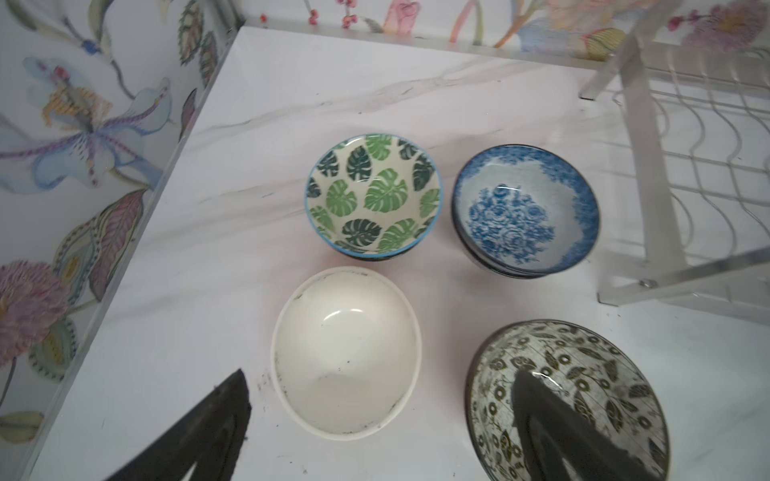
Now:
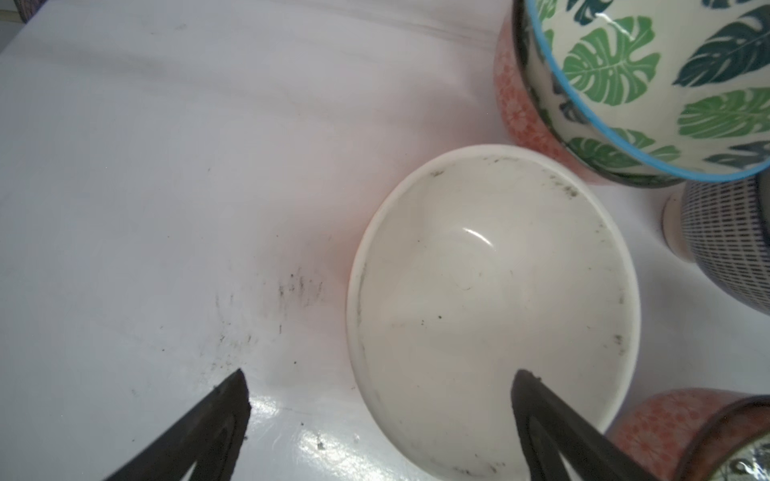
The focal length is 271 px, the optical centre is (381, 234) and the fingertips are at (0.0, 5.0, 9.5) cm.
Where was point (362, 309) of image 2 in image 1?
[282, 377]
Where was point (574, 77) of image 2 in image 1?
[372, 206]
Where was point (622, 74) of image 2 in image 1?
[395, 193]
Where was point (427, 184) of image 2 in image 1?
[296, 303]
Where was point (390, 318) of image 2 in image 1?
[317, 375]
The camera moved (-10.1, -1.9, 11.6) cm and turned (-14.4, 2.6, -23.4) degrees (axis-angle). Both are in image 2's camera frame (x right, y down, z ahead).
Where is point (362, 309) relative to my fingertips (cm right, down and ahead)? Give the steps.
Match in image 1: (282, 377)
Lens distortion: small
Without the rotation = (282, 377) rotated by (14.4, -2.6, 23.4) degrees = (243, 253)
Disparity in x = 243 - 362 = -119 px
Pixels from centre = 243 - 381 = -138 px
Depth = (focal length * move right - pixels from centre * move ahead) / disparity = (271 * (-10.1) - (-138) * 11.6) / (-119) = (-2737.1 - (-1600.8)) / (-119) = -1136.3 / (-119) = 9.5 cm
Right of the camera ~ -0.7 cm
Down from the camera ~ 2.5 cm
From the fingertips = (right, down, depth) - fingertips = (-0.7, 2.5, 9.5) - (0.0, 5.0, 9.5) = (-0.7, -2.5, 0.0) cm
Would the fingertips close on that exact spot? no
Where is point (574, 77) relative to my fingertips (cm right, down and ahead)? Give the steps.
Match in image 1: (372, 206)
Lens distortion: small
Without the rotation = (372, 206) rotated by (14.4, -2.6, 23.4) degrees = (386, 132)
Disparity in x = 386 - 574 = -188 px
Pixels from centre = 386 - 381 = 5 px
Depth = (focal length * move right - pixels from centre * move ahead) / disparity = (271 * (-10.1) - 5 * 11.6) / (-188) = (-2737.1 - 58) / (-188) = -2795.1 / (-188) = 14.9 cm
Right of the camera ~ 10.7 cm
Down from the camera ~ -8.1 cm
From the fingertips = (right, down, depth) - fingertips = (10.7, -8.1, 14.9) - (0.0, 5.0, 9.5) = (10.7, -13.1, 5.4) cm
Would the fingertips close on that exact spot? no
